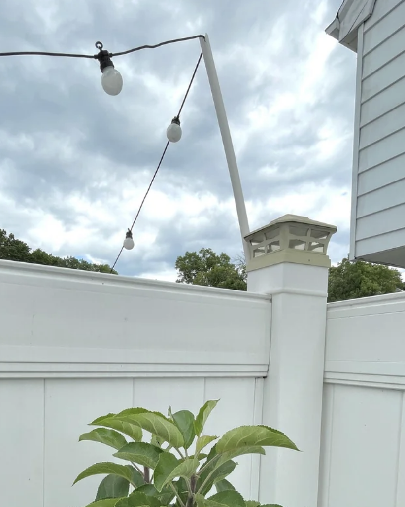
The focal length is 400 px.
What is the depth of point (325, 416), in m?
0.73
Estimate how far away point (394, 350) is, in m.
0.65
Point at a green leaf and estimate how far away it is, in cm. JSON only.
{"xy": [253, 438], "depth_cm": 49.3}
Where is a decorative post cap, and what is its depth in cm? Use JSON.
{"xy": [290, 242], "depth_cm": 72.9}
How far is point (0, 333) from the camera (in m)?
0.59
